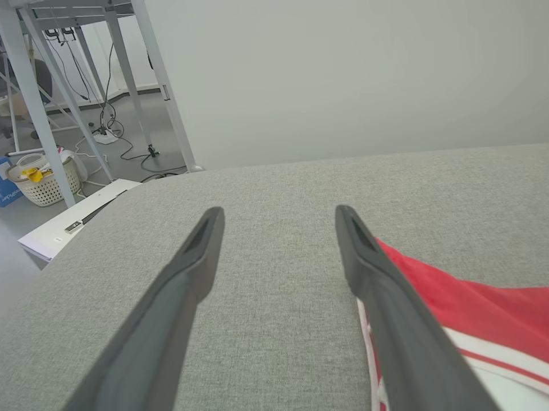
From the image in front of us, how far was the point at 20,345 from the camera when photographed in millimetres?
226

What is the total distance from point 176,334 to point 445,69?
0.584 m

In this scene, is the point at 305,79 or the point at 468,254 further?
the point at 305,79

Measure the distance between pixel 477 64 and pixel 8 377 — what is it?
72.5cm

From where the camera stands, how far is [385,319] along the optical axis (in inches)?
2.74

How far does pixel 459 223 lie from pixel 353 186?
0.116 metres

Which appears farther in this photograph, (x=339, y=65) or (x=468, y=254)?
(x=339, y=65)

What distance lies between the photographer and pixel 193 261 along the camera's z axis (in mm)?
83

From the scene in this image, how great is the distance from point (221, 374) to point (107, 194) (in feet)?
2.588

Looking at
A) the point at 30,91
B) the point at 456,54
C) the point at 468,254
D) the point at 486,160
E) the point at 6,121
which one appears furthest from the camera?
the point at 6,121

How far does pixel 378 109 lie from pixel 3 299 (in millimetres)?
1172

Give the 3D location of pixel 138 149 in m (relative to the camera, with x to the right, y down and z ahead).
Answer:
(-0.768, -0.315, 1.542)

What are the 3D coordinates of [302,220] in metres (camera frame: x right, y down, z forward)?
(0.029, 0.015, 0.295)

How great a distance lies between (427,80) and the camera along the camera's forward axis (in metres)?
0.486

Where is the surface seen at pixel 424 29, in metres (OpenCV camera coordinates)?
(0.243, -0.286, 0.440)

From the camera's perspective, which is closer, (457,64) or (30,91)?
(457,64)

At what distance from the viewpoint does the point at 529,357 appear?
15.6 cm

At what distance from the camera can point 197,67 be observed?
1.609 feet

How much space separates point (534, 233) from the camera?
23.7 cm

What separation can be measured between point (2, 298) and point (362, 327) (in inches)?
44.21

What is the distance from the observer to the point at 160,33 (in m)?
0.444

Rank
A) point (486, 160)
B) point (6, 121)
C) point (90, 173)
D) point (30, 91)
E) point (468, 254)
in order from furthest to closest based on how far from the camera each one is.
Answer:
point (6, 121), point (90, 173), point (30, 91), point (486, 160), point (468, 254)

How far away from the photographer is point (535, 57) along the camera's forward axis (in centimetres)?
46.2
